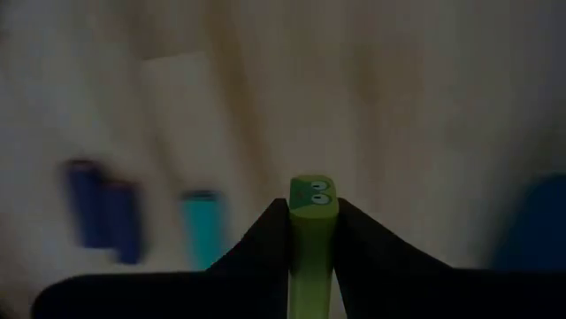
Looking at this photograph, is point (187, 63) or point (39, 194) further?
point (39, 194)

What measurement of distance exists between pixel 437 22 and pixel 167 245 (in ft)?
0.852

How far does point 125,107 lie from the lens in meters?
0.195

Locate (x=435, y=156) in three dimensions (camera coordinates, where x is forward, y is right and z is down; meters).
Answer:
(0.206, 0.109, -0.004)

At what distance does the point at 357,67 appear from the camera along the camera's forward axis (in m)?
0.180

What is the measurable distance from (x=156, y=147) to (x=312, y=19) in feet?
0.451

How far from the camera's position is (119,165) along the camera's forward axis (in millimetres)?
214

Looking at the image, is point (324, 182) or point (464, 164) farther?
point (464, 164)

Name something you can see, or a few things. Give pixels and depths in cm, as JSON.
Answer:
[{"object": "lime-green block", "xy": [311, 232], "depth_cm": 8.4}]

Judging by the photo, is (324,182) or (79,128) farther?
(79,128)

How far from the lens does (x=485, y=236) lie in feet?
0.774

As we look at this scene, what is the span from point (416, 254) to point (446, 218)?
0.194 meters

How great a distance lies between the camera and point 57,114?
19.8cm

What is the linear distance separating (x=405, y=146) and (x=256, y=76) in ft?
0.374

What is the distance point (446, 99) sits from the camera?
0.188 metres

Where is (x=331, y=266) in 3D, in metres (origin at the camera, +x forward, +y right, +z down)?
(0.092, 0.015, 0.033)

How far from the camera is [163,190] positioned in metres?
0.223

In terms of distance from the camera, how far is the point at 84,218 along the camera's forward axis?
22.6cm
